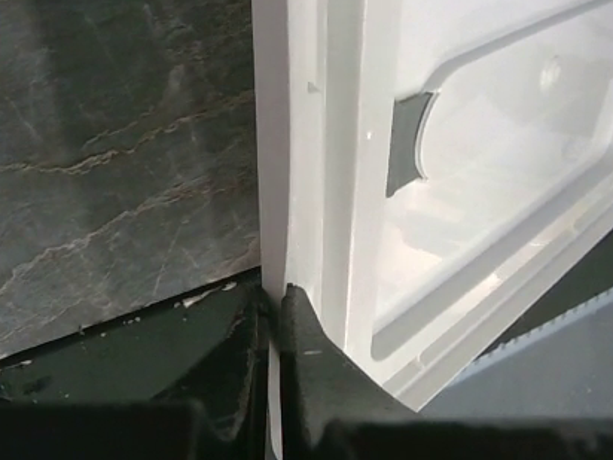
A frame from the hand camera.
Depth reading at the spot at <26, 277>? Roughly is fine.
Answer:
~198mm
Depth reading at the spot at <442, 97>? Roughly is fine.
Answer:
~222mm
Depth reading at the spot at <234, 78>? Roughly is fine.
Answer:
~207mm
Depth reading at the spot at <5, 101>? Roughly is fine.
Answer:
~172mm
